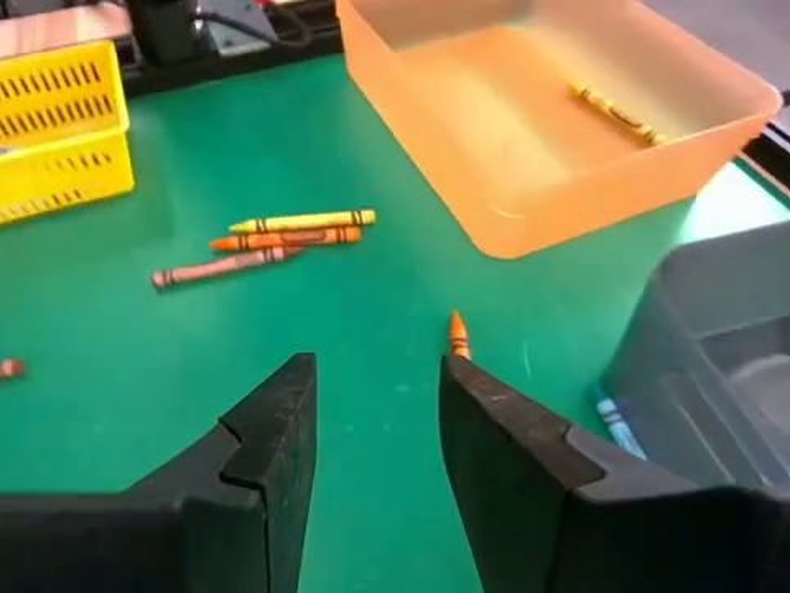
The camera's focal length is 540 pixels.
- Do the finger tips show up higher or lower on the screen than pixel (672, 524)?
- In the image, the finger tips appear higher than pixel (672, 524).
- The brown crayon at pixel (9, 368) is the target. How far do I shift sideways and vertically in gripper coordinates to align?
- In the end effector's frame, pointing the fingers straight at the brown crayon at pixel (9, 368) calls for a shift of 0.187 metres left and 0.083 metres down.
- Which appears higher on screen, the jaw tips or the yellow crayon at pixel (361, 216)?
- In the frame, the yellow crayon at pixel (361, 216) appears higher than the jaw tips.
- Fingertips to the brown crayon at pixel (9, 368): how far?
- Straight-line range from the fingertips to the brown crayon at pixel (9, 368): 0.257 metres.
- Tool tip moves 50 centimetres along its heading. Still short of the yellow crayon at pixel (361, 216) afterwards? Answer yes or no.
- No.
